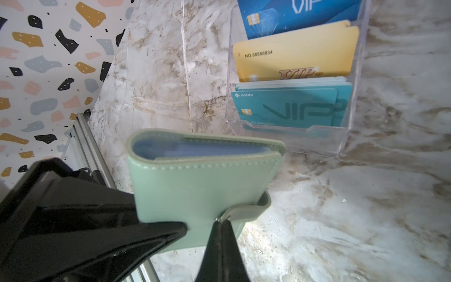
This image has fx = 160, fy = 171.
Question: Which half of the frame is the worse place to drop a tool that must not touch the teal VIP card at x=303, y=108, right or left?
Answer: Right.

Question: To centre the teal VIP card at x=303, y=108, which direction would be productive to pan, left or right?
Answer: Right.

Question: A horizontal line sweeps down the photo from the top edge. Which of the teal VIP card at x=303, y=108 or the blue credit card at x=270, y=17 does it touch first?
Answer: The blue credit card.

